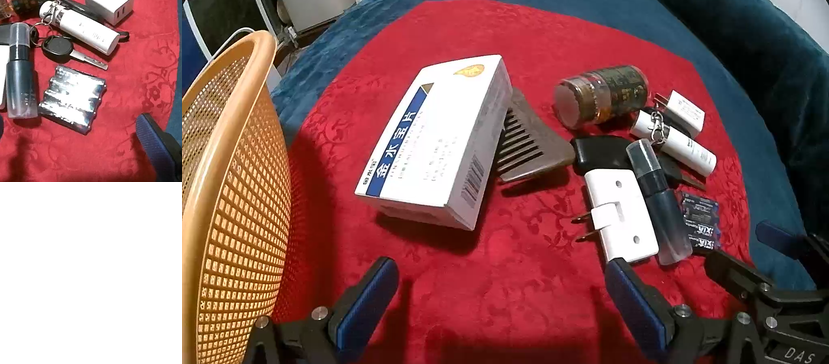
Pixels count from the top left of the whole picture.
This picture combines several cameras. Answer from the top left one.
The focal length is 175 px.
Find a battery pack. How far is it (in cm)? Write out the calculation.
Location: (73, 99)
Opposite edges: (61, 124), (82, 72)
Size in pixels = √((82 − 61)² + (124 − 72)²) = 56 px
True size ≈ 4.9 cm
Depth = focal length × true size ÷ size in pixels = 175 × 4.9 ÷ 56 = 15.3 cm
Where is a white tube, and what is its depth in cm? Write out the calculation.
Location: (85, 28)
Opposite edges: (73, 37), (84, 15)
Size in pixels = √((84 − 73)² + (37 − 15)²) = 25 px
True size ≈ 2.5 cm
Depth = focal length × true size ÷ size in pixels = 175 × 2.5 ÷ 25 = 17.5 cm
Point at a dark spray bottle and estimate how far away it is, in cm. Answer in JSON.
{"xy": [21, 71], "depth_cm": 14.7}
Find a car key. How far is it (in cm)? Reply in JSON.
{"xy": [59, 49], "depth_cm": 16.9}
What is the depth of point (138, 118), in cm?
10.9
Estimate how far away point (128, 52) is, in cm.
16.8
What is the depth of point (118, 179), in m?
0.119
